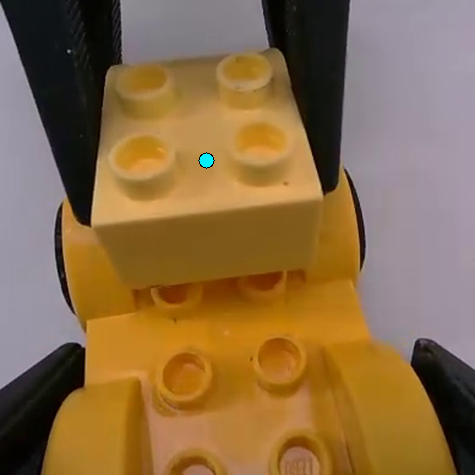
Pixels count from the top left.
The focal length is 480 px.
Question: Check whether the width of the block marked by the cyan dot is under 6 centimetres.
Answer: yep

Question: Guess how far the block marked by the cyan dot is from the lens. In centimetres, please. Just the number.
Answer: 7.3

